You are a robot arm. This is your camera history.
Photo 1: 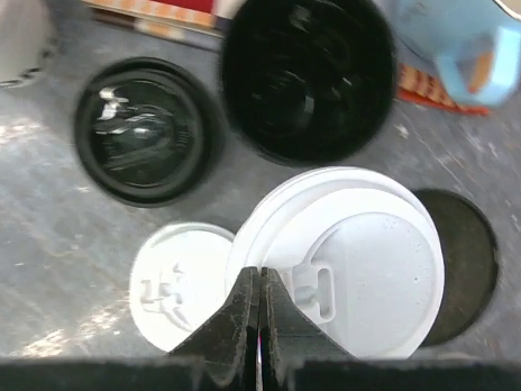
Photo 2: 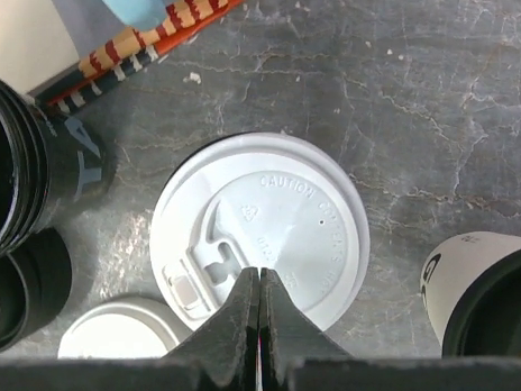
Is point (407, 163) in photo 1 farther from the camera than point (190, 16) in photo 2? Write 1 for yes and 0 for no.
1
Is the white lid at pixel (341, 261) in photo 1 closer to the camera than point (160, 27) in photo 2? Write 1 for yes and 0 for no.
1
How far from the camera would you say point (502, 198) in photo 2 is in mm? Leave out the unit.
257
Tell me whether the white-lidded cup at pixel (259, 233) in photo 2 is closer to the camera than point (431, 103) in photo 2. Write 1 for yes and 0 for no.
1
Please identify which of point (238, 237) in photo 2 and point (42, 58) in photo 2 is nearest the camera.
point (238, 237) in photo 2
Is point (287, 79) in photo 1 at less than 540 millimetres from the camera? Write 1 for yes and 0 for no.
1
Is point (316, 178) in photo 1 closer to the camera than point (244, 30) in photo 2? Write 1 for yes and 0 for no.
1
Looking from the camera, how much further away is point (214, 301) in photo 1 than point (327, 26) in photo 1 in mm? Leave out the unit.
54
